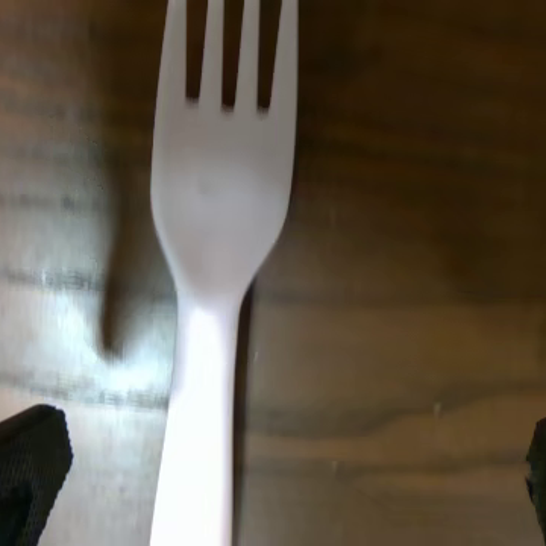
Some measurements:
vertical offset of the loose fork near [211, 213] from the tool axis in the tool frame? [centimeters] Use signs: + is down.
-4.2
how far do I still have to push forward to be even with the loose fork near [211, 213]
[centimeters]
1.9
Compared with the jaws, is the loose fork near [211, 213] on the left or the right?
left
